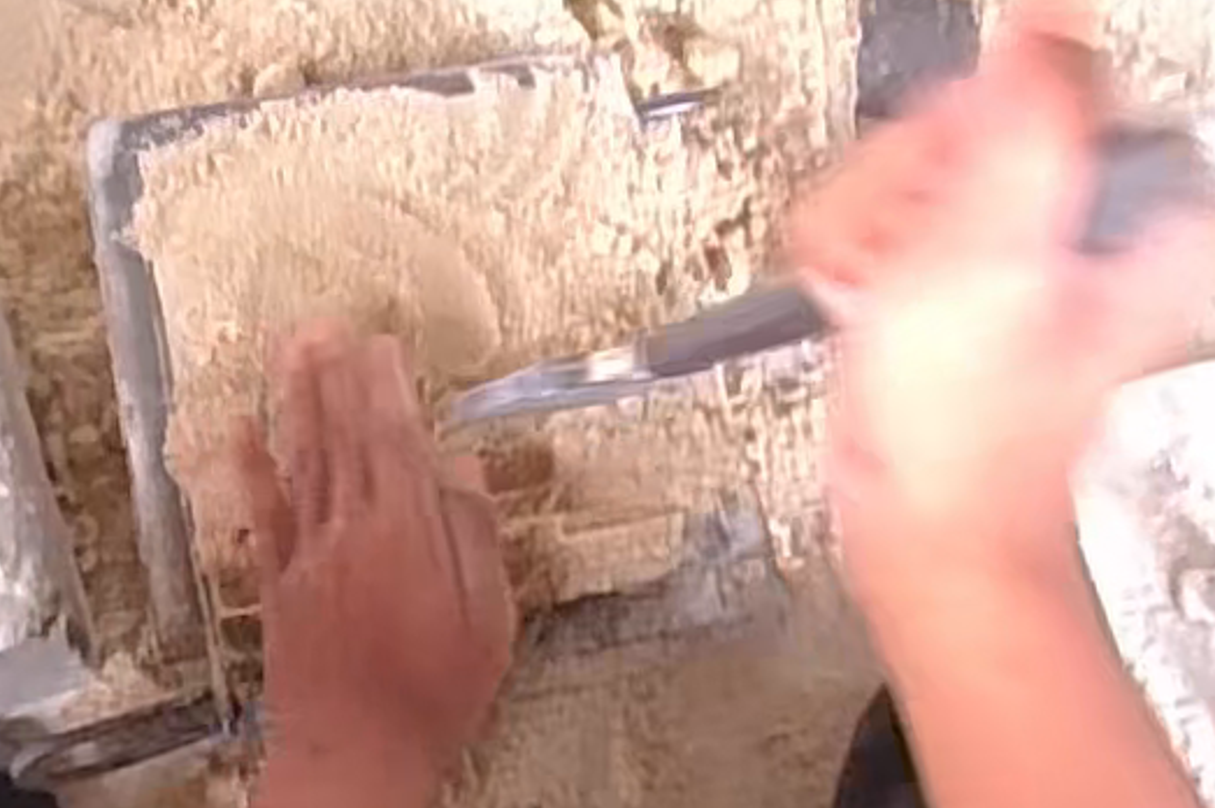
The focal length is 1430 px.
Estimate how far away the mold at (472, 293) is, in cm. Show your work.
Edges: (138, 547), (759, 450)
Physical size ≈ 27.2 cm
Size in the image = √((759 - 138)² + (547 - 450)²) = 629 px
Distance from the camera = focal length · physical size / size in the image = 1430 · 27.2 / 629 = 61.8 cm
